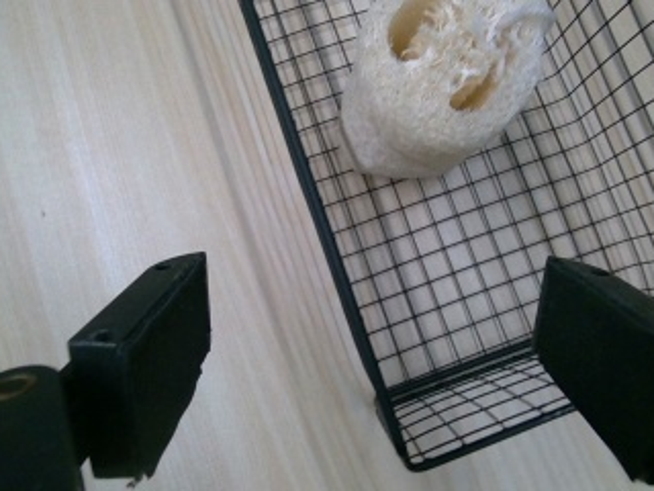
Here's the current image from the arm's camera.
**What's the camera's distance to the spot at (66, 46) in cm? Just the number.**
22.6

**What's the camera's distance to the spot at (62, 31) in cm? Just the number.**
22.7

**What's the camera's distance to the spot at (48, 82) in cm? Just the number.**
22.3

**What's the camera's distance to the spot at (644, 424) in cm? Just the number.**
6.7

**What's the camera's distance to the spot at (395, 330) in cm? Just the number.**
21.3

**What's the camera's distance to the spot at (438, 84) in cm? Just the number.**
14.8

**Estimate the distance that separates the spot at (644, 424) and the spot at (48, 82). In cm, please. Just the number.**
26.9

